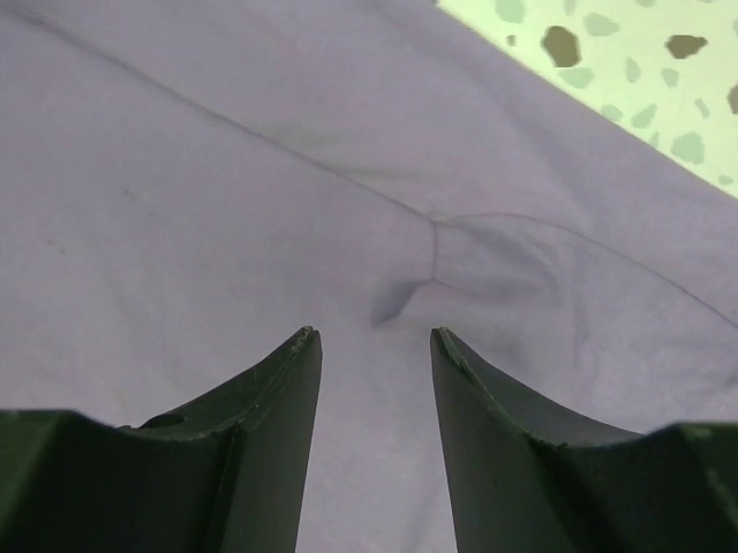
Please determine how far apart the point at (630, 21) and the point at (393, 23) are. Answer in inches. 4.5 inches
Nearer to camera: the point at (393, 23), or the point at (366, 471)? the point at (393, 23)
Report the depth difference of the point at (361, 510) with respect to the point at (313, 82). Answer in inches. 2.0 inches
i need the depth for the point at (343, 290)
Answer in inches. 9.4 inches
Tell me how far into the scene the point at (630, 21) sits, measured from the camera. Answer in inches. 8.5 inches
Check whether the distance from the camera to the point at (617, 60) exceeds 13 inches. Answer yes or no. no
The point at (313, 82) from the point at (361, 510), distance (inches)? 9.3 inches
